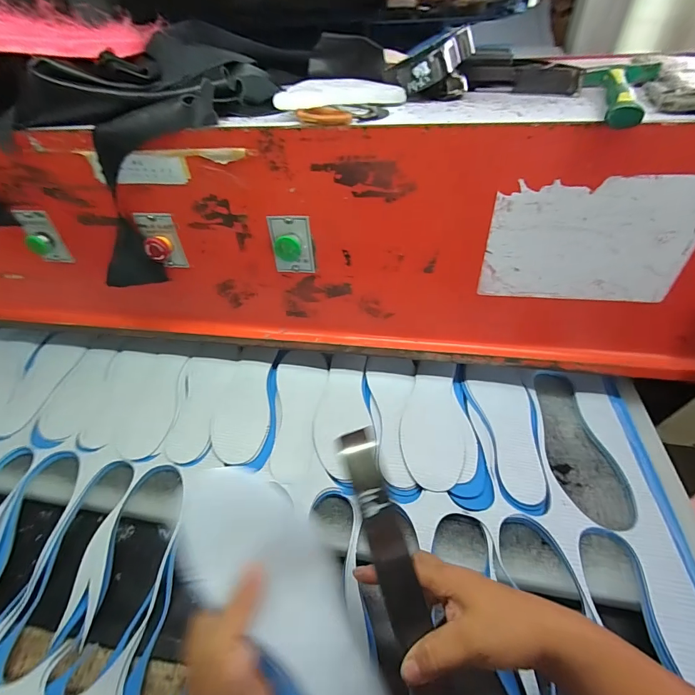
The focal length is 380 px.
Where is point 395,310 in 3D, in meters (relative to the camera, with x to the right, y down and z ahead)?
(0.077, -0.060, 0.608)

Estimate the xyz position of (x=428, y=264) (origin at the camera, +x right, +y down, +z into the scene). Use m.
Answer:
(0.115, -0.119, 0.539)

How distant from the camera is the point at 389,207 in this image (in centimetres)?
49.3

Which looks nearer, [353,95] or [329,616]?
[329,616]

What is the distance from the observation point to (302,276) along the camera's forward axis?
1.930 ft

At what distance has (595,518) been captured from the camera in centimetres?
50.3

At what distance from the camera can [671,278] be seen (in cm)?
49.0

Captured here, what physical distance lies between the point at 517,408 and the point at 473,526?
0.214 metres

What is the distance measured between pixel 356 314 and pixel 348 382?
5.23 inches

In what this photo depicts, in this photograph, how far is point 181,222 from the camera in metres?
0.564

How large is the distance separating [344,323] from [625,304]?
463 mm

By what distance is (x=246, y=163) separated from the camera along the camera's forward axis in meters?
0.486

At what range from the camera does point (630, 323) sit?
604 mm

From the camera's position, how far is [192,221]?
21.99 inches

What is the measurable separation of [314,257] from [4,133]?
17.70 inches

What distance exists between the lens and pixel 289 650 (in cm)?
29.0

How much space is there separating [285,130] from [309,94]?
8.0 cm

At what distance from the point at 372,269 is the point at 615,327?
41.8 cm

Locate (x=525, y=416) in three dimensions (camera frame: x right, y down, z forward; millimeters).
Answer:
(288, 111, 610)

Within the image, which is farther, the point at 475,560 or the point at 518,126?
the point at 475,560

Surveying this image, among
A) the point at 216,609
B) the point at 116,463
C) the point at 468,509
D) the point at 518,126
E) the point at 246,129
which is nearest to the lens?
the point at 216,609

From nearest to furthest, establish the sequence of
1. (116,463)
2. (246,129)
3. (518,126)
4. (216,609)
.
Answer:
1. (216,609)
2. (518,126)
3. (246,129)
4. (116,463)

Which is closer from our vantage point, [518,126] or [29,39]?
[518,126]
